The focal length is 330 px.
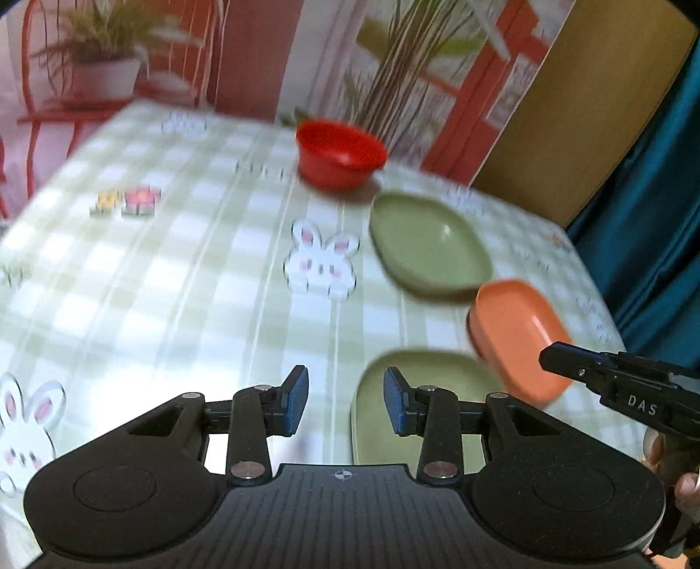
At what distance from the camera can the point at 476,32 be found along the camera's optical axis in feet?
1.17

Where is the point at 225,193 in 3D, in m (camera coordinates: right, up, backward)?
(-0.130, 0.113, -0.337)

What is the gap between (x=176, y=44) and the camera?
0.36 m

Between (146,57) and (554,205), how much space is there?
2.910ft

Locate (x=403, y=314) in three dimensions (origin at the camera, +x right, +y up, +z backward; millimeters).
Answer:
(60, -18, -316)

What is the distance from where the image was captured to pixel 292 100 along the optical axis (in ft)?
1.59

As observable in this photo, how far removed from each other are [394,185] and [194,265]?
1.040 feet

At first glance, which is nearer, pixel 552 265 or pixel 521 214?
pixel 552 265

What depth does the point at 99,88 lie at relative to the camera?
1.247 feet

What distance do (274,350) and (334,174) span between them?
217 millimetres

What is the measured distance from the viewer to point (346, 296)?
1.003 feet

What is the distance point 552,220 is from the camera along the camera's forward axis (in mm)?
661

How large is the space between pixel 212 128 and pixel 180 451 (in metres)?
0.48

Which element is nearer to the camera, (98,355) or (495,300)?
(98,355)

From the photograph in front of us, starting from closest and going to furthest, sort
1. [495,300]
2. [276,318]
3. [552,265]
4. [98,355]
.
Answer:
[98,355] → [276,318] → [495,300] → [552,265]

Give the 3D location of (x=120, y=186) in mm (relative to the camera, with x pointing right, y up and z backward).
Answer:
(-248, 123, -291)

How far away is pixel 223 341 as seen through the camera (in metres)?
0.24

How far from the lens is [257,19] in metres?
0.35

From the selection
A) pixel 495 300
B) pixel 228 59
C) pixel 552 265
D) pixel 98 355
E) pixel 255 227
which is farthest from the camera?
pixel 552 265

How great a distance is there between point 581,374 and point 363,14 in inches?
20.41

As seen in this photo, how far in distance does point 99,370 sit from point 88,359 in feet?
0.05

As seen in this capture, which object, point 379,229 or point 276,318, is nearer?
point 276,318

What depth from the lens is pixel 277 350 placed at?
0.25 metres
